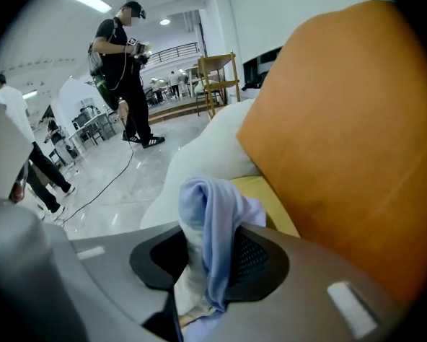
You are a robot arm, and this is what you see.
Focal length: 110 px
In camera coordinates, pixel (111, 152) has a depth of 138.3 centimetres.
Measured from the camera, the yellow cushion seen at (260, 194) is 23.0 centimetres away.
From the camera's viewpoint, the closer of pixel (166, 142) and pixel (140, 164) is pixel (140, 164).
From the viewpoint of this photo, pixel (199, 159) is 30.6 centimetres away.
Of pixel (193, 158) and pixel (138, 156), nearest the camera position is pixel (193, 158).
